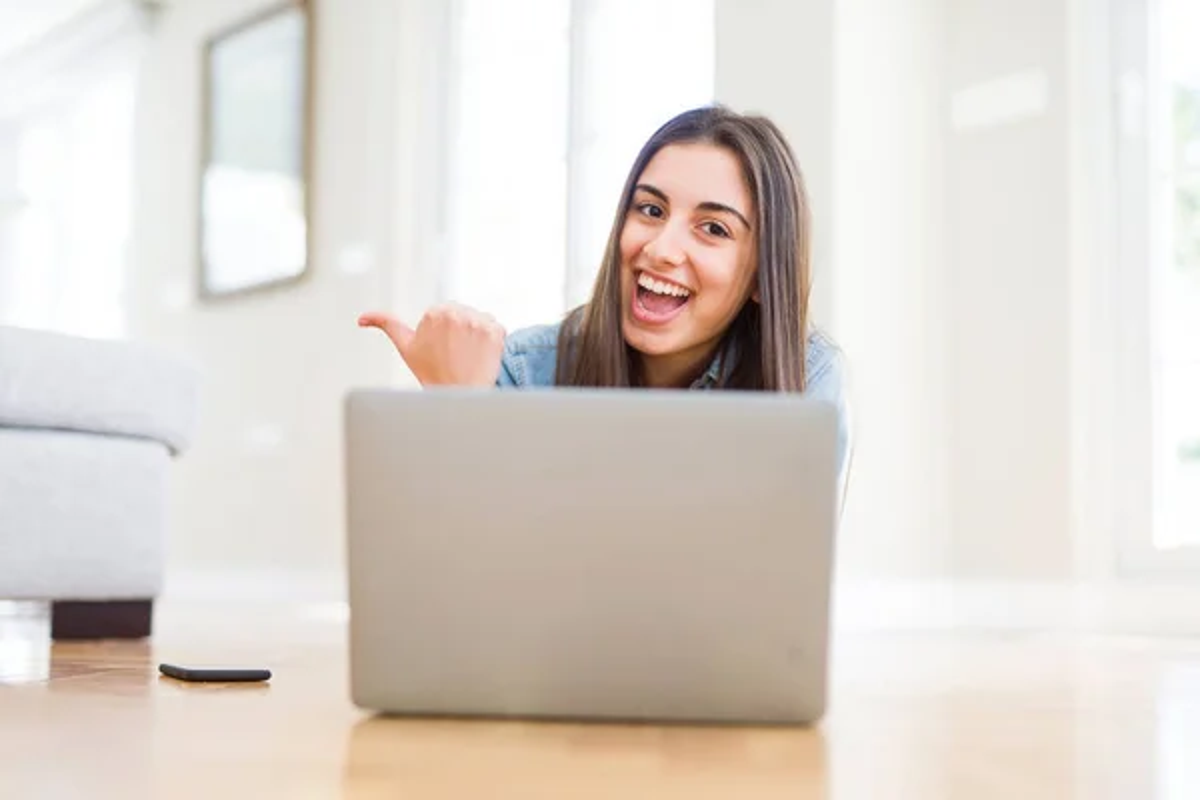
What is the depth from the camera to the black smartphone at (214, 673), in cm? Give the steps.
Opposite edges: (159, 671), (271, 677)
Real size across the view ≈ 10.8 cm
Size in the image = √((271 - 159)² + (677 - 671)²) = 112 px
Focal length ≈ 1410 px
Depth = focal length · real size / size in the image = 1410 · 10.8 / 112 = 136.0 cm
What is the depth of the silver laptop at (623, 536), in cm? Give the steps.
Opposite edges: (348, 548), (834, 561)
Real size across the view ≈ 31.0 cm
Size in the image = √((834 - 348)² + (561 - 548)²) = 486 px
Depth = focal length · real size / size in the image = 1410 · 31.0 / 486 = 89.9 cm
